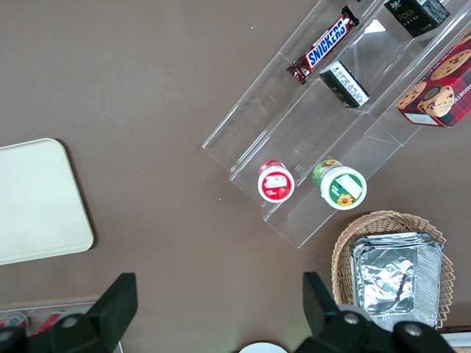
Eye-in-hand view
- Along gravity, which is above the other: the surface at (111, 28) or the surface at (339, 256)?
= surface at (339, 256)
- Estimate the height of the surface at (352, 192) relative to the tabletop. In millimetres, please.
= 233
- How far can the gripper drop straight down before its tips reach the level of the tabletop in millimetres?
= 447
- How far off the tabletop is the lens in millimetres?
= 586
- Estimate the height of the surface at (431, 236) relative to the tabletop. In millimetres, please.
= 73
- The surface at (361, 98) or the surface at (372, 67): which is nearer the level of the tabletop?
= surface at (372, 67)
